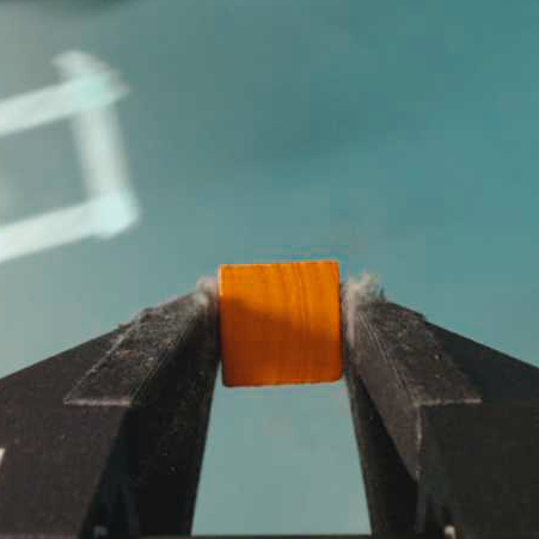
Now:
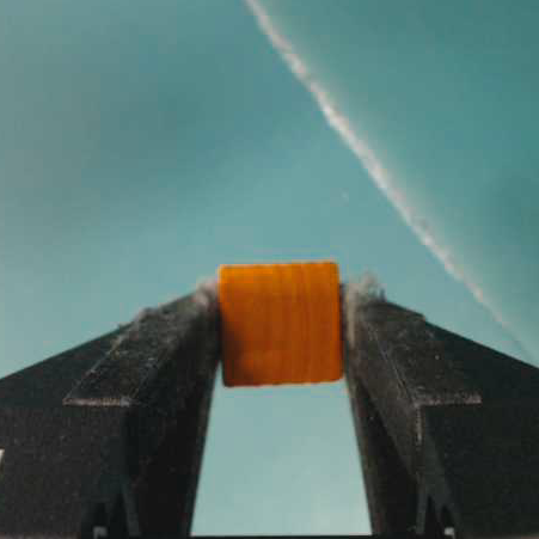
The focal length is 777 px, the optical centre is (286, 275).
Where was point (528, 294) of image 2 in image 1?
out of view
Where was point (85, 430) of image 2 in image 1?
on the gripper
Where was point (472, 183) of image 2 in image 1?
out of view
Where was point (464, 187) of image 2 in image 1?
out of view
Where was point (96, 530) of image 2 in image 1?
on the gripper
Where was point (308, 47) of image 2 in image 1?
out of view
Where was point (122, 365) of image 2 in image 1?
on the gripper
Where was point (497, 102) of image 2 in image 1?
out of view
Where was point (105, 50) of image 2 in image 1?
out of view
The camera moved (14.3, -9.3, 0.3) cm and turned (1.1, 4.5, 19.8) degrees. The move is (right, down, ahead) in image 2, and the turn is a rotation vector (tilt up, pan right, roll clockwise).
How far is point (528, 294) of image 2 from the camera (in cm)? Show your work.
Same point in image 1: out of view, so can't triangulate
Depth: about 30.3 cm
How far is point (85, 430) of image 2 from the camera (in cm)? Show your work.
Same point in image 1: it moves with the camera, so can't triangulate
Depth: about 8.3 cm
